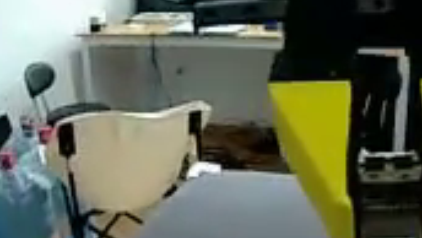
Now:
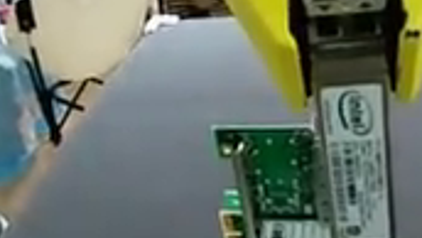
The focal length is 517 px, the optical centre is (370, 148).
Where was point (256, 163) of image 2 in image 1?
out of view
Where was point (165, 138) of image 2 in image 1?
out of view
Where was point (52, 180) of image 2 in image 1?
out of view
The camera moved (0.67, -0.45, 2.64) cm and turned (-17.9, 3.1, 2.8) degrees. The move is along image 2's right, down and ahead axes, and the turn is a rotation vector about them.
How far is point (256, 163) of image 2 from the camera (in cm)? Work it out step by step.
Match in image 1: out of view, so can't triangulate
Estimated depth ~ 19.9 cm
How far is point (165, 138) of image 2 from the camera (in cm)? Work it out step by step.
Match in image 1: out of view, so can't triangulate
Estimated depth ~ 43.0 cm
